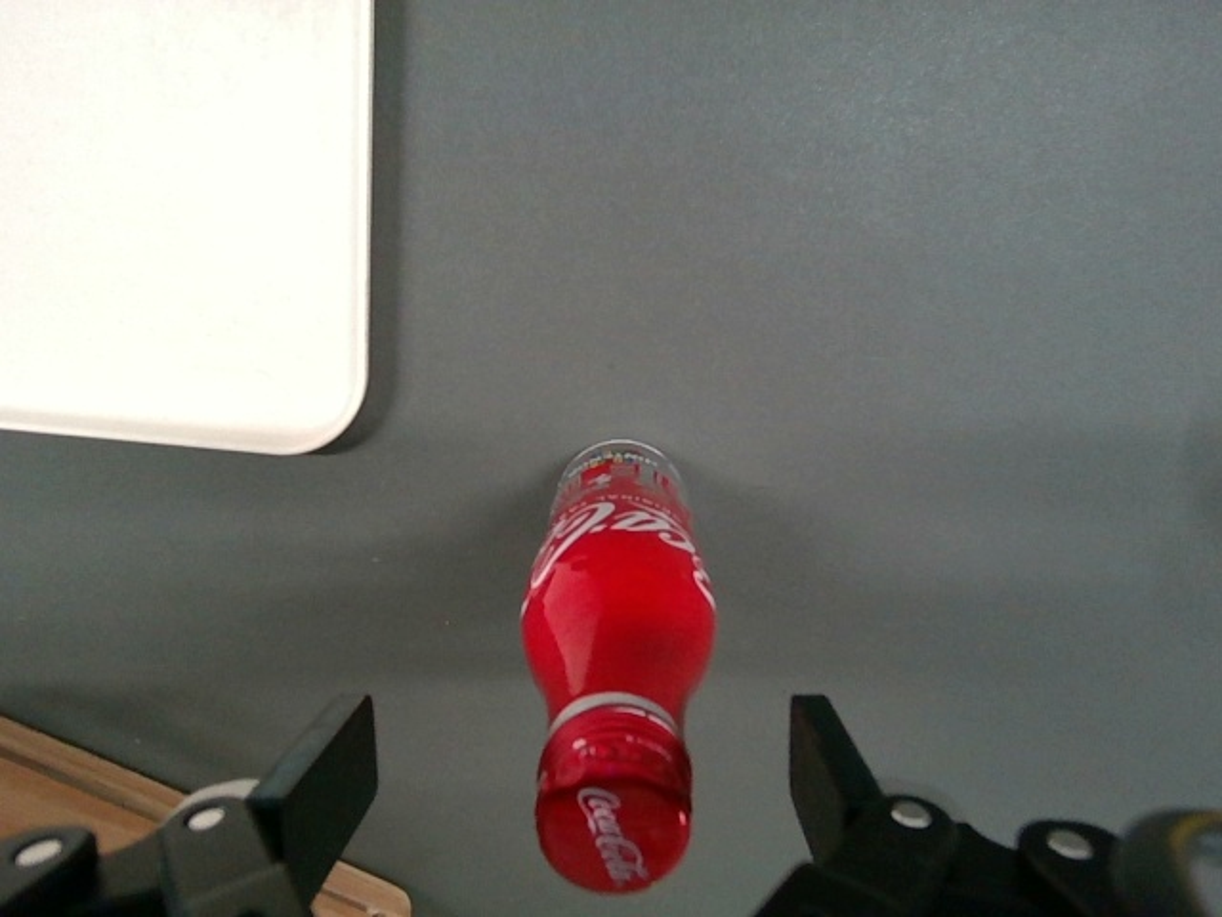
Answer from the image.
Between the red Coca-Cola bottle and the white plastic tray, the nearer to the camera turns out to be the red Coca-Cola bottle.
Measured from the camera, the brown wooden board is 302 mm away.
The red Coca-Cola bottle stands 183 mm high.
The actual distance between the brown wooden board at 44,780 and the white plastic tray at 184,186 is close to 249 mm.
